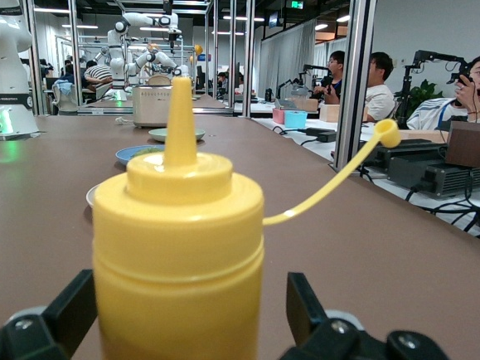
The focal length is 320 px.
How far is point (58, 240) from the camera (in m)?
0.41
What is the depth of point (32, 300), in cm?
29.4
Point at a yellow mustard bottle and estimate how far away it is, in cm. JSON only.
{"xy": [178, 250], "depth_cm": 9.6}
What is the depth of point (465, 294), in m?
0.32
